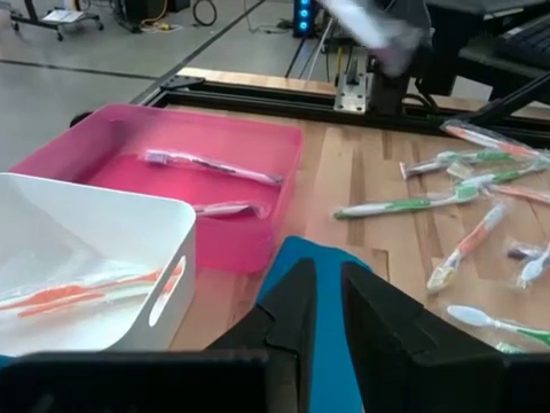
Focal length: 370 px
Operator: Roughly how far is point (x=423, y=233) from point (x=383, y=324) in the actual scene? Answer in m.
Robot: around 0.357 m
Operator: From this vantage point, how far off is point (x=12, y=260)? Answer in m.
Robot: around 0.348 m
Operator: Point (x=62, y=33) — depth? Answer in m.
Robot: around 3.754 m
